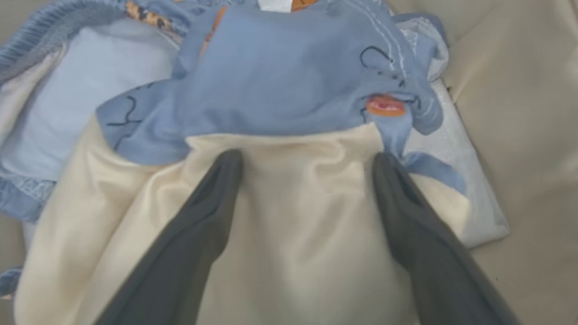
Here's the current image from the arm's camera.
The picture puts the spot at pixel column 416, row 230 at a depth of 7.8cm.
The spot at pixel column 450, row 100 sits 18.1cm from the camera.
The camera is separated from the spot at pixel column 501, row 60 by 14.3cm.
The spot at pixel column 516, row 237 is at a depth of 15.0cm.
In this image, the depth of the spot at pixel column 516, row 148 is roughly 15.0cm.
